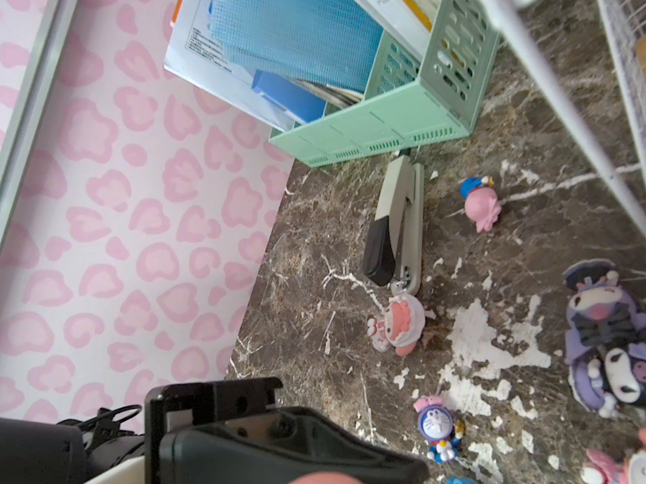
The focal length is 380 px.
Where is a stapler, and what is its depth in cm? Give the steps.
Position in the image: (398, 227)
Edges: (390, 282), (404, 152)
Size in the image = √((404 − 390)² + (282 − 152)²) = 131 px
True size ≈ 14.6 cm
Depth = focal length × true size ÷ size in the image = 380 × 14.6 ÷ 131 = 42.4 cm
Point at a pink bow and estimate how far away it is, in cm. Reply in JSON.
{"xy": [428, 404], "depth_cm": 33.7}
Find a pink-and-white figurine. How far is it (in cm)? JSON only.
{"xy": [401, 323], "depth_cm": 36.5}
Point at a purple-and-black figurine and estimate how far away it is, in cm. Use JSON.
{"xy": [595, 309], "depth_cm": 24.5}
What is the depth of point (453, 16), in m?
0.364
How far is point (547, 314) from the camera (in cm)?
29.8
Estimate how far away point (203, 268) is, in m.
0.726
